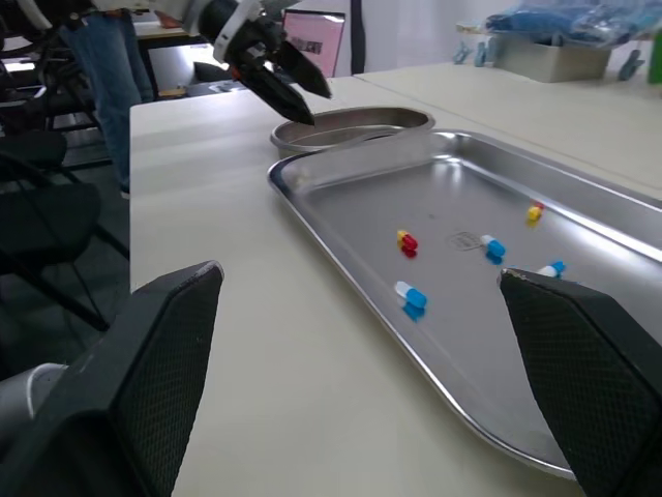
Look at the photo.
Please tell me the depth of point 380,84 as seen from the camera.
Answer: It's about 0.69 m away.
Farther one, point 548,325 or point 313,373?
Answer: That's point 313,373.
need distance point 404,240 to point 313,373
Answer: Around 0.11 m.
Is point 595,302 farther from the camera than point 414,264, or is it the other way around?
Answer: Point 414,264 is the farther one.
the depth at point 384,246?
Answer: It's roughly 0.27 m from the lens.
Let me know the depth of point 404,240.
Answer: It's about 0.26 m away.
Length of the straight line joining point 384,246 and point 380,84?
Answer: roughly 0.51 m
